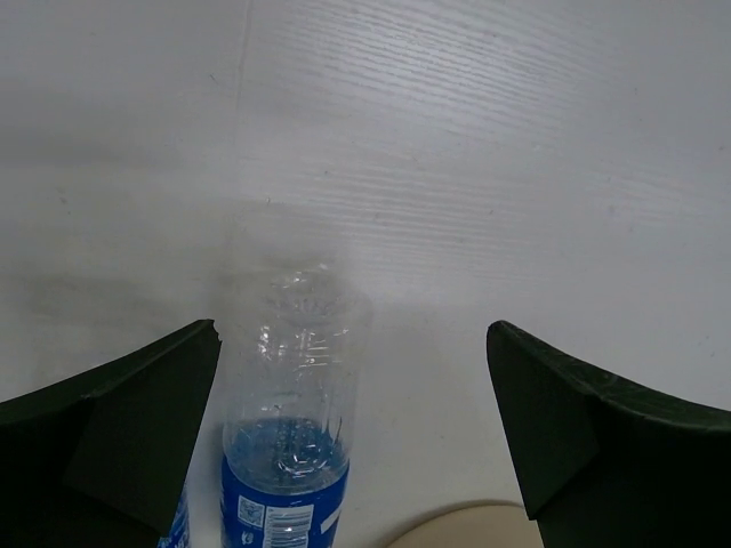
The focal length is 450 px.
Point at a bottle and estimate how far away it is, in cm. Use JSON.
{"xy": [288, 430], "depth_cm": 24.7}
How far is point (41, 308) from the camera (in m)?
0.209
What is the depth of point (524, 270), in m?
0.262
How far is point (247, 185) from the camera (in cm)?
21.0
